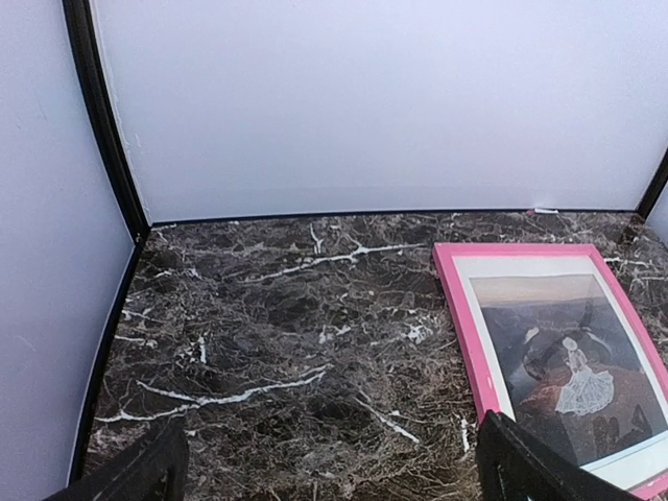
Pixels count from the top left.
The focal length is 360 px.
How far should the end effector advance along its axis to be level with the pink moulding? 22.1 cm.
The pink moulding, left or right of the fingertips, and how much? Right 17.3 cm.
